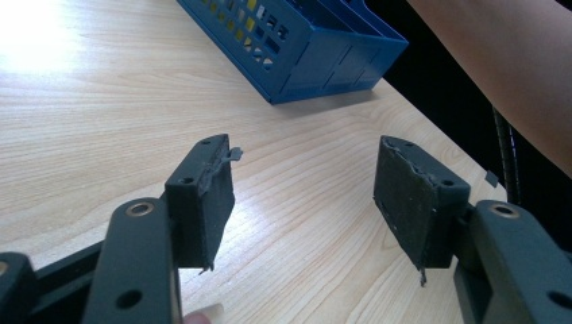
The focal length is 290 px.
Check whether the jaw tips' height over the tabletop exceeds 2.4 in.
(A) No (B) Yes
(B) Yes
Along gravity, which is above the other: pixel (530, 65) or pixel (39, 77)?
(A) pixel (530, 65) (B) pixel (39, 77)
(A) pixel (530, 65)
